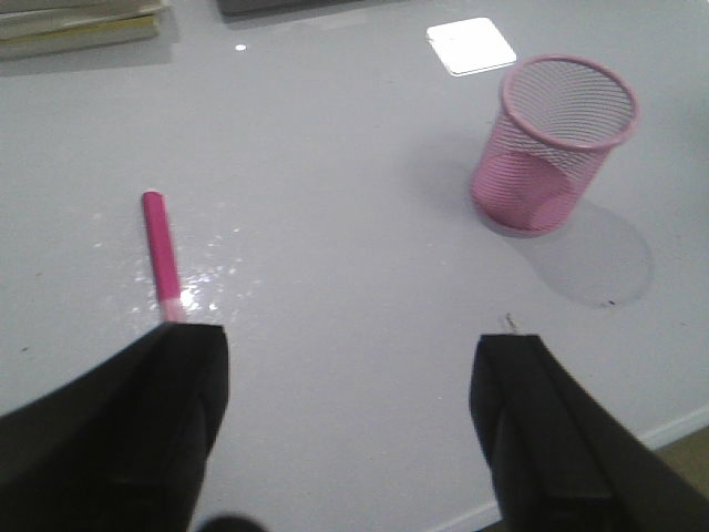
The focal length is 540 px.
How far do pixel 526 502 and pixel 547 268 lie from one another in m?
0.338

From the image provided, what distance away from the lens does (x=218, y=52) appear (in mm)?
512

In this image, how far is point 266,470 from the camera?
311 millimetres

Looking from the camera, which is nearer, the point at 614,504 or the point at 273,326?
the point at 614,504

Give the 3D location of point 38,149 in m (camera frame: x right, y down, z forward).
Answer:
(-0.253, -0.074, 0.437)

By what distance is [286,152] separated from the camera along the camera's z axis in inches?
17.57

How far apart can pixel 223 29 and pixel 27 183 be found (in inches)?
9.13

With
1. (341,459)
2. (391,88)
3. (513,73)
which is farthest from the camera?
(391,88)

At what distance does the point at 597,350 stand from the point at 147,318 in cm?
29.8

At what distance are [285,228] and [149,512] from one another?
336 mm

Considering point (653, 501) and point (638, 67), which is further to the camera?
point (638, 67)

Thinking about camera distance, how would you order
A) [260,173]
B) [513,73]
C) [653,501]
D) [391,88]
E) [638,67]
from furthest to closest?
[638,67], [391,88], [260,173], [513,73], [653,501]

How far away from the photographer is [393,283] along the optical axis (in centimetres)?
38.3

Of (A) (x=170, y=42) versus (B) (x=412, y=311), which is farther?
(A) (x=170, y=42)

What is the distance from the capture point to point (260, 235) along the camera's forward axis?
40.0 cm

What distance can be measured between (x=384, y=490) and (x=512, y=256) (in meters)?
0.186

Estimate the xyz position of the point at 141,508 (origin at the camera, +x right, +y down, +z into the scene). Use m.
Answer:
(-0.028, 0.035, 0.073)

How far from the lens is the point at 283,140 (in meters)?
0.454

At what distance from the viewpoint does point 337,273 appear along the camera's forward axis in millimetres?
385

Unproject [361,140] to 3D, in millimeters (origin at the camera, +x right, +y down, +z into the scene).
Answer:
(5, -85, 458)

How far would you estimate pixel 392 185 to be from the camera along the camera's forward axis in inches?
17.00

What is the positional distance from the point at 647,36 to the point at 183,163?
472 millimetres

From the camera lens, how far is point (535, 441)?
7.9 centimetres
